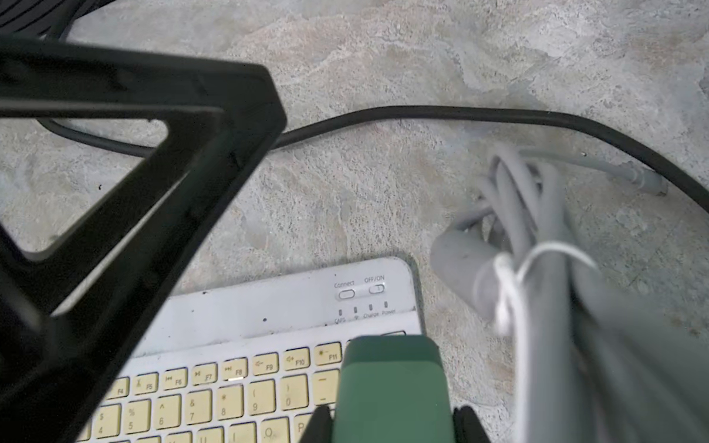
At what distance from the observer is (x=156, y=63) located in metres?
0.07

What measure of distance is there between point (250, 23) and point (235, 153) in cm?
23.4

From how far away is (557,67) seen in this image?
21.9 cm

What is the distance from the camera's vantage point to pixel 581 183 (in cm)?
19.9

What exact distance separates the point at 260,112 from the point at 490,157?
15.5 centimetres

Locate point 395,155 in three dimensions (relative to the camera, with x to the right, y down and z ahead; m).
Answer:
(0.025, -0.036, 0.227)

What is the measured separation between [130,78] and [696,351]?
22.9 centimetres

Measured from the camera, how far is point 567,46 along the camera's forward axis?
0.22 m

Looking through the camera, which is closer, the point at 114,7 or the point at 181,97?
the point at 181,97

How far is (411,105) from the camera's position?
9.17 inches

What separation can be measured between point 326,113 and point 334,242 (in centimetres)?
7.8

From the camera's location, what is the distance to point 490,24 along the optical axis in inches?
9.26

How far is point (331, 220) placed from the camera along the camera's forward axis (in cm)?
22.6

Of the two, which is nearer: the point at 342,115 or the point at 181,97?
the point at 181,97

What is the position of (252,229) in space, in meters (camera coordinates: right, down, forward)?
(-0.058, 0.004, 0.236)

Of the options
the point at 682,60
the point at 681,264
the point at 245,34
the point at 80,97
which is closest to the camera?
the point at 80,97

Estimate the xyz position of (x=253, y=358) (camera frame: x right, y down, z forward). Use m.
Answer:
(-0.051, 0.066, 0.213)

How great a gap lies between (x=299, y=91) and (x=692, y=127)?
0.736ft

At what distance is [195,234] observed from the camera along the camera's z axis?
8.0cm

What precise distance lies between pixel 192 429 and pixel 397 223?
5.66 inches

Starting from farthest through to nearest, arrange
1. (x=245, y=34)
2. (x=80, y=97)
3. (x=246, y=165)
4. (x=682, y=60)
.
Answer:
(x=245, y=34)
(x=682, y=60)
(x=246, y=165)
(x=80, y=97)

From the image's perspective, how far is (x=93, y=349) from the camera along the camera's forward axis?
6.6 centimetres

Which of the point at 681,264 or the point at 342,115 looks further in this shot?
the point at 342,115
